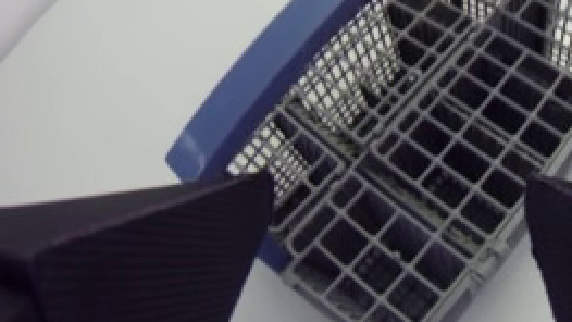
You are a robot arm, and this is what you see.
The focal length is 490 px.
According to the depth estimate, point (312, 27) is 14.4 cm from the camera.
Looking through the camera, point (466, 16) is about 23.2 cm away.
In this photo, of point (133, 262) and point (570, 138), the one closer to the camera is point (133, 262).
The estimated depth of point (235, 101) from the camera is 14.9 cm.
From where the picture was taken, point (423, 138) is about 22.6 cm away.
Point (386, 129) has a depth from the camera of 22.6 cm.
